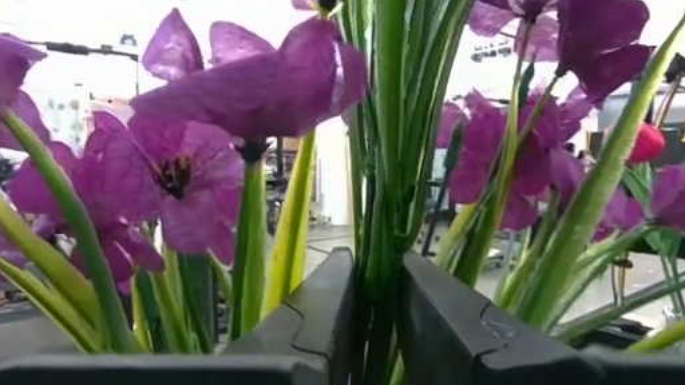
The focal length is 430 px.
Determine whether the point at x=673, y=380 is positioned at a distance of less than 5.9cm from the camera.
yes

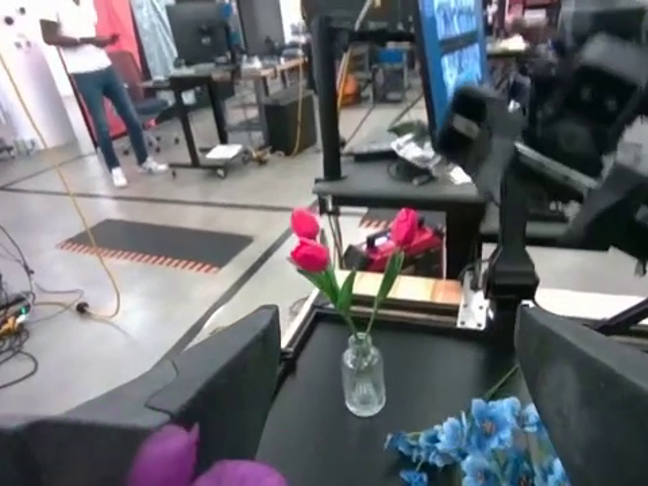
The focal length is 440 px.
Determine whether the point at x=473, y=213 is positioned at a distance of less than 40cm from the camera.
no

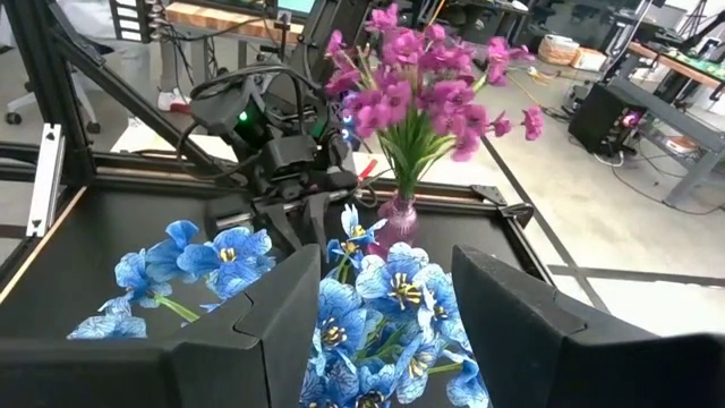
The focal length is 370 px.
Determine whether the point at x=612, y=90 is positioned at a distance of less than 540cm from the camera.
yes

